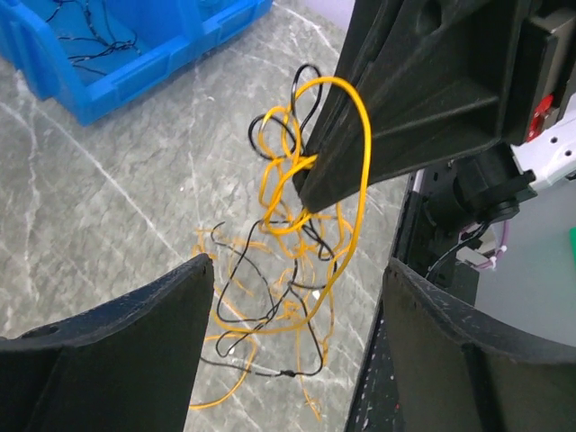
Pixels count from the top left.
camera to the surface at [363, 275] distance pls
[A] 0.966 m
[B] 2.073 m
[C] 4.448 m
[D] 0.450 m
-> [D] 0.450 m
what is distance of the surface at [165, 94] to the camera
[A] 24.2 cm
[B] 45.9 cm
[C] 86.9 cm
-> [B] 45.9 cm
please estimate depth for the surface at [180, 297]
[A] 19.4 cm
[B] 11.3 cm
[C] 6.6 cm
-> [B] 11.3 cm
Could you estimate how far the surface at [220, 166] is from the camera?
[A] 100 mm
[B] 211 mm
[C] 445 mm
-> [C] 445 mm
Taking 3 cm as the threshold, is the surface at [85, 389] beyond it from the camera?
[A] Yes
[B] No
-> [A] Yes
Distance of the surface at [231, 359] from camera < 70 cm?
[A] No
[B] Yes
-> [B] Yes
